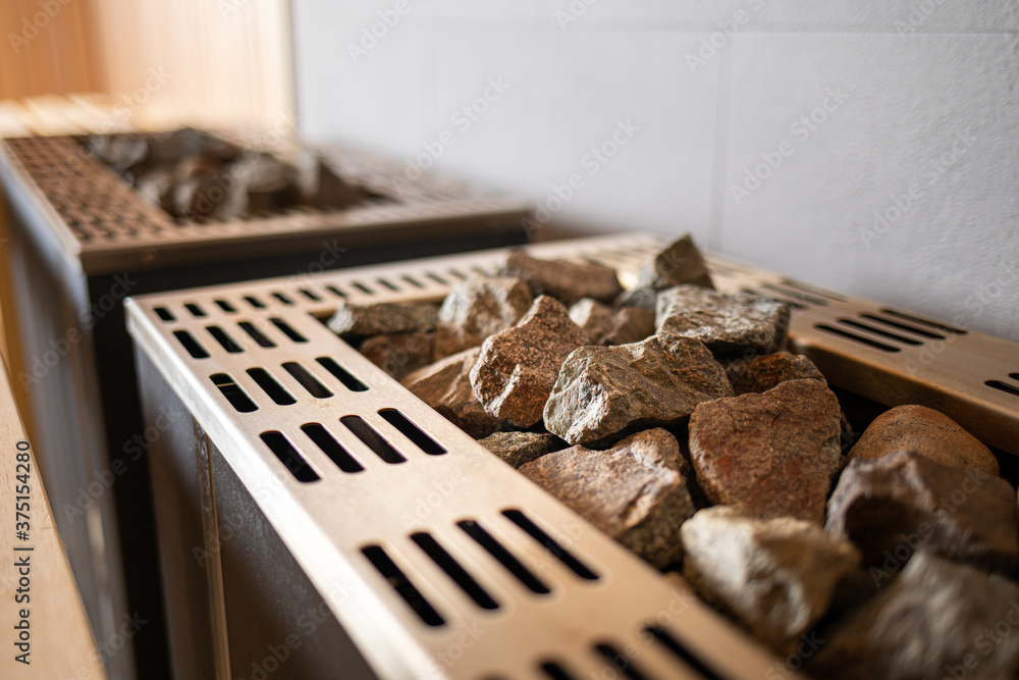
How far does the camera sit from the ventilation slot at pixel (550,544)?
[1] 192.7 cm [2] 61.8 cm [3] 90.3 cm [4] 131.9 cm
2
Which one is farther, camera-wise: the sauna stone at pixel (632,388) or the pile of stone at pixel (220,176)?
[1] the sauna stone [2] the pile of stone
2
